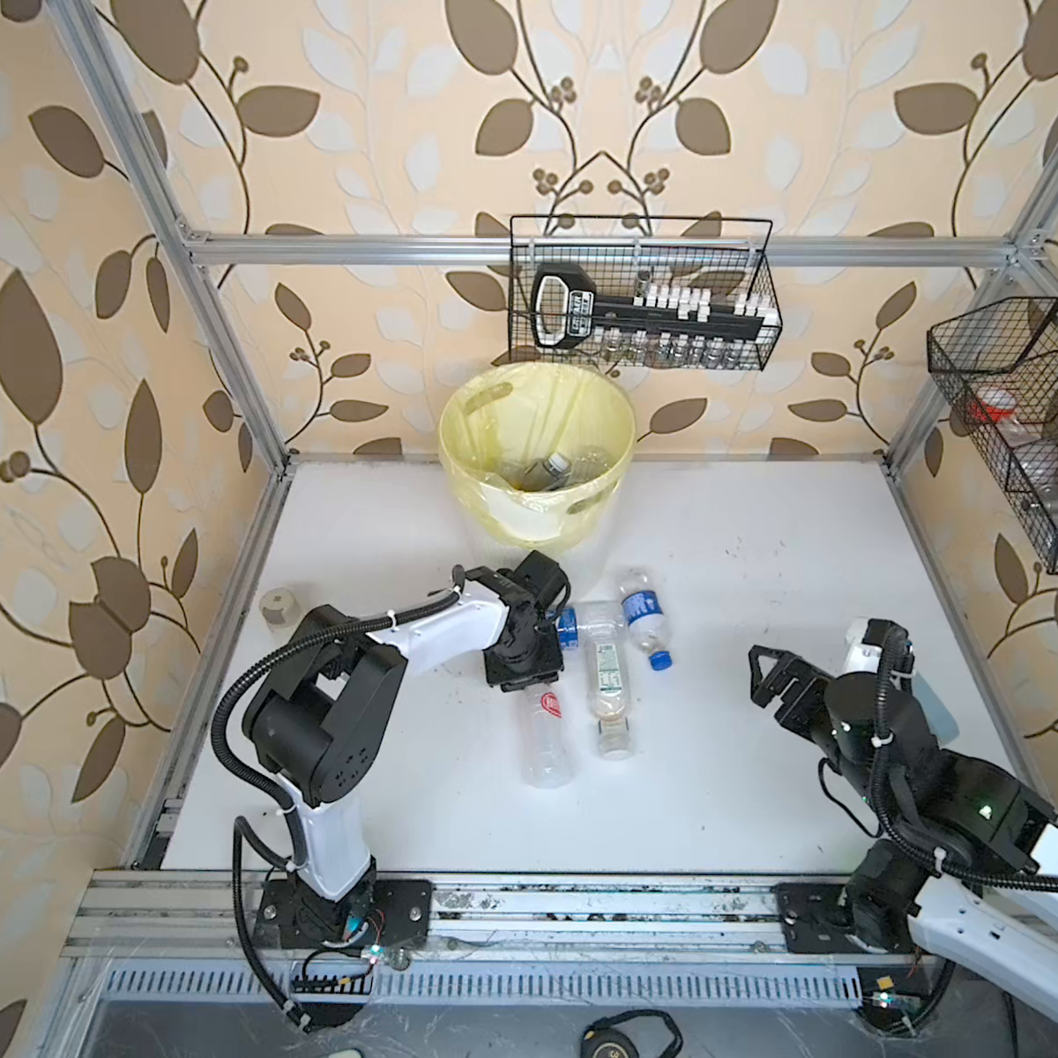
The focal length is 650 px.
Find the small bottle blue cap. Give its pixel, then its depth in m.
(644, 613), 0.955 m
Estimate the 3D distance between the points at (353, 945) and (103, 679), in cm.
44.0
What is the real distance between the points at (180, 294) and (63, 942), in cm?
85.1
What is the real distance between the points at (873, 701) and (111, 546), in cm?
87.1
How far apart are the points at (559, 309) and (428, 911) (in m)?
0.760
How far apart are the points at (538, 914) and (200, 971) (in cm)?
37.9
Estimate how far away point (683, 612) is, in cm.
100.7
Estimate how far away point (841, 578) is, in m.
1.047
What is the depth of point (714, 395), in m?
1.171
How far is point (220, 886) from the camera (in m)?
0.782
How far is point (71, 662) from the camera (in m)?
0.752
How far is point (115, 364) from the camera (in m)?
0.819
